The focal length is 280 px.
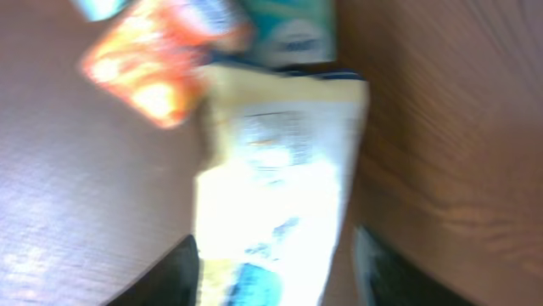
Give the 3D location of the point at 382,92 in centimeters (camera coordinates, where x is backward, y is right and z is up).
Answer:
(-23.9, 9.9, 5.2)

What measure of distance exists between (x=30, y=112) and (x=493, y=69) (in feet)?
1.333

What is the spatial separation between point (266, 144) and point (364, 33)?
0.142 m

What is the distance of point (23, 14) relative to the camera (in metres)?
0.135

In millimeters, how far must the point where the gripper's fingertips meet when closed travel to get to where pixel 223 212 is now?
60

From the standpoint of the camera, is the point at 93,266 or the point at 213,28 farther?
the point at 93,266

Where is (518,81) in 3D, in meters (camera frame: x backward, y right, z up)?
(-0.321, 0.294, 0.083)

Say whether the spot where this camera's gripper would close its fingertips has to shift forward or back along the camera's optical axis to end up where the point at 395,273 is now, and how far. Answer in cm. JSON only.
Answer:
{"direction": "back", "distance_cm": 3.1}

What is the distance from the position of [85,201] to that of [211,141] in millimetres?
83

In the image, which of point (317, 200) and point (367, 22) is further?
point (367, 22)

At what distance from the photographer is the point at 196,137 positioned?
182 millimetres

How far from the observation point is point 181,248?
0.081 meters

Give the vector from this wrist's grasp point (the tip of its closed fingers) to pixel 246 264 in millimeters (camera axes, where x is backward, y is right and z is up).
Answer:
(-54, -12, -26)

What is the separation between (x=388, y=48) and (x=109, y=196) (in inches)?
9.40

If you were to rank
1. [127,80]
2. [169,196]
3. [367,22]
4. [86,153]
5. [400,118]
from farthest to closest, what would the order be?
1. [400,118]
2. [367,22]
3. [169,196]
4. [86,153]
5. [127,80]

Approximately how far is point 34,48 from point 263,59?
11.9cm

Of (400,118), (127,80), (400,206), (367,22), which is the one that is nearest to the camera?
(127,80)

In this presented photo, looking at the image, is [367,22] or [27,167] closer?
[27,167]

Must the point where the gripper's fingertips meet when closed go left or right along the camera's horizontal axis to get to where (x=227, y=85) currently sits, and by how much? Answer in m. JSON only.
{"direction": "left", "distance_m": 0.021}

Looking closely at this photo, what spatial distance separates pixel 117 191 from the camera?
0.169 metres

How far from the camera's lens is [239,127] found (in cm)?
14.2

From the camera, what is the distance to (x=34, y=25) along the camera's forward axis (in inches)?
5.41

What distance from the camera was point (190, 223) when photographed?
193mm

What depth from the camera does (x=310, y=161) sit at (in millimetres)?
148

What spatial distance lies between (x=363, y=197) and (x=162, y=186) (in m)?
0.176

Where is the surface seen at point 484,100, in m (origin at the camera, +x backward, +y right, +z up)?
(-0.301, 0.239, 0.056)

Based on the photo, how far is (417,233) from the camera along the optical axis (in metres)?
0.298
